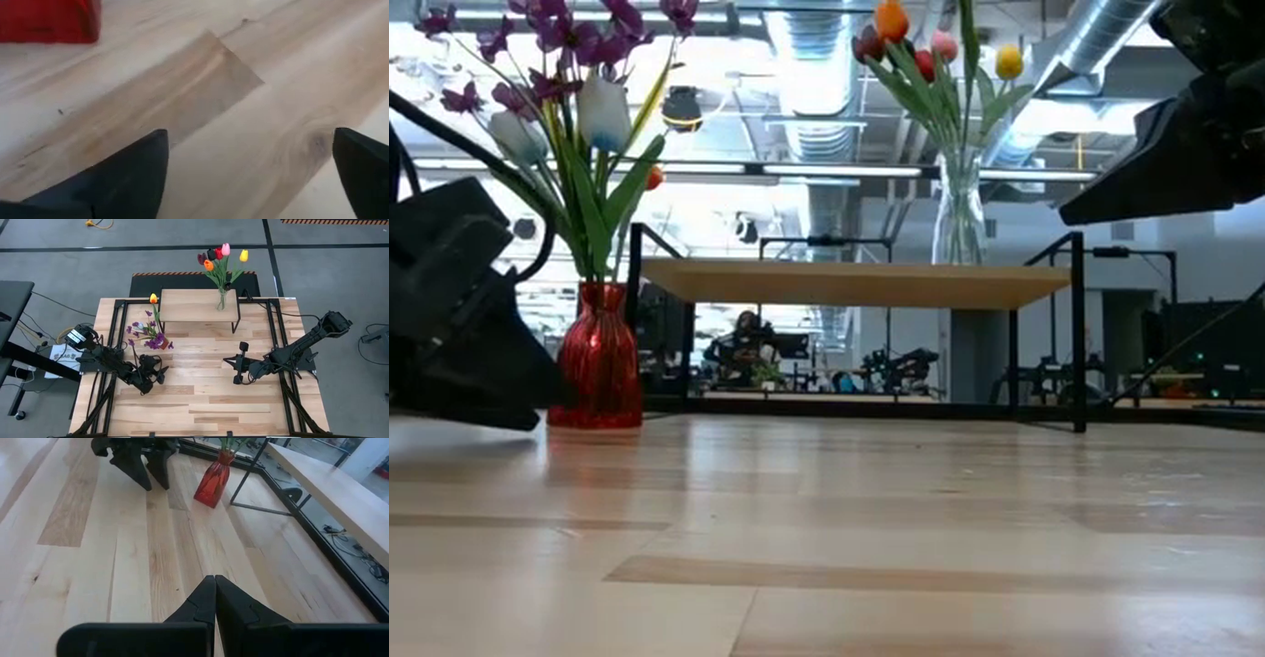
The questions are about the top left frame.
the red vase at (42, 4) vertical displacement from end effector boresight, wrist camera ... Up 4.5 centimeters
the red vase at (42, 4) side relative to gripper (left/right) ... Left
